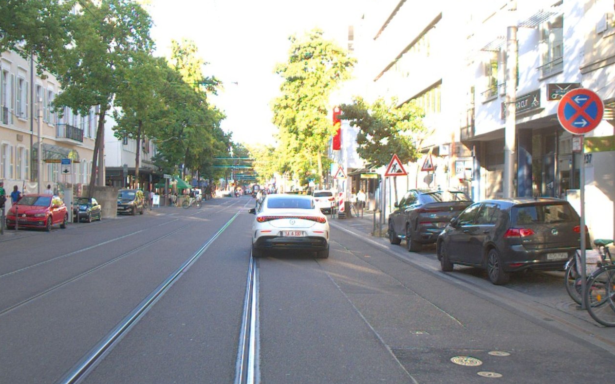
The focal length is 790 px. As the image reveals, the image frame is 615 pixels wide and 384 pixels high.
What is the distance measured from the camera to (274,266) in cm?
1596

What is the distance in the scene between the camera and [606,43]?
807 inches

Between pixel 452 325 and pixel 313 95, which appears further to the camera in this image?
pixel 313 95

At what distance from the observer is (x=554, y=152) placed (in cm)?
2782

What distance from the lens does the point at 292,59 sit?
2598 inches

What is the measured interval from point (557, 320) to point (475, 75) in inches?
940

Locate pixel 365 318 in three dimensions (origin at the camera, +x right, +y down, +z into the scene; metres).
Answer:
(0.71, 1.48, 9.66)

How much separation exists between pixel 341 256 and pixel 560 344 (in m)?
11.0

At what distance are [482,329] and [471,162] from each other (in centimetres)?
2789

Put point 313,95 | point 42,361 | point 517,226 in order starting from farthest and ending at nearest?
1. point 313,95
2. point 517,226
3. point 42,361

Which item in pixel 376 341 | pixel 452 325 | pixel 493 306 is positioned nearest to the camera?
pixel 376 341

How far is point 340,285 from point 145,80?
33.1 metres

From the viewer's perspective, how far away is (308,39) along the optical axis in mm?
64337

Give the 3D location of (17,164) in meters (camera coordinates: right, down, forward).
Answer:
(-16.84, -1.55, 45.06)

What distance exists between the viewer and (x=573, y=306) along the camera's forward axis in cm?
1074

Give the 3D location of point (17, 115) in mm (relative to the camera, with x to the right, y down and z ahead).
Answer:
(-16820, -4272, 45072)

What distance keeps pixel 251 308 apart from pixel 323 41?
2190 inches

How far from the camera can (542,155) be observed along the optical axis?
28819mm

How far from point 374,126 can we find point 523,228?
15200 mm

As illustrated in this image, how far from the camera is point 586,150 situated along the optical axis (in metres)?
18.9

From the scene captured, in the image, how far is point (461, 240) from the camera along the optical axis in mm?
15707

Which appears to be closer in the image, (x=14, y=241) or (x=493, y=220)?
(x=493, y=220)

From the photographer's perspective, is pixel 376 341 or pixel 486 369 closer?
pixel 486 369
